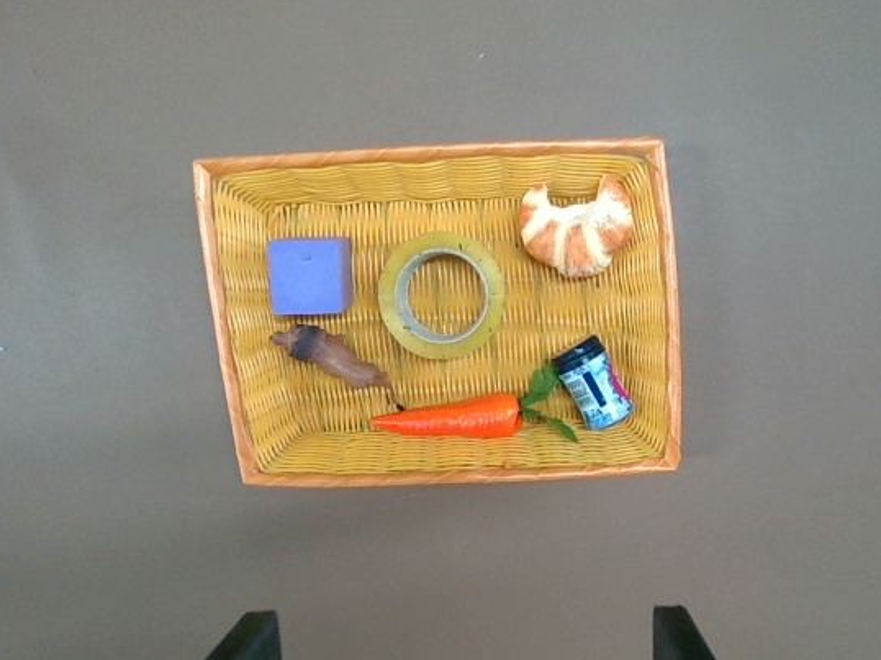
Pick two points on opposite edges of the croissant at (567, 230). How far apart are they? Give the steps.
Physical size ≈ 9.9 cm
Endpoints: (521, 239), (633, 218)
Apparent size = √((633 - 521)² + (239 - 218)²) = 114 px
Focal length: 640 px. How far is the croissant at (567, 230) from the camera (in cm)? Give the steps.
Depth = focal length · physical size / apparent size = 640 · 9.9 / 114 = 55.6 cm
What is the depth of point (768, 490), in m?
0.630
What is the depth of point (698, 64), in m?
0.573
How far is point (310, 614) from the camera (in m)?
0.651
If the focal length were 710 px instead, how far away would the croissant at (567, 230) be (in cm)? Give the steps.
Depth = focal length · physical size / apparent size = 710 · 9.9 / 114 = 61.7 cm
